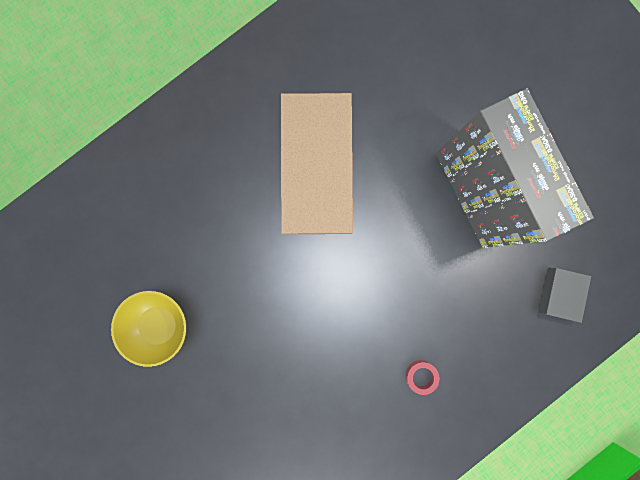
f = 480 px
the surface at <539, 116>–the block near <565, 294> distance: 30.4 centimeters
camera proximity the surface at <147, 325> vs the surface at <539, 116>: the surface at <539, 116>
the box near <316, 163> distance from viewpoint: 71.8 centimeters
the block near <565, 294> depth value: 71.1 centimeters
farther item, the surface at <340, 122> vs the surface at <189, 38>: the surface at <189, 38>
distance camera to the surface at <569, 298>: 71.1 centimeters
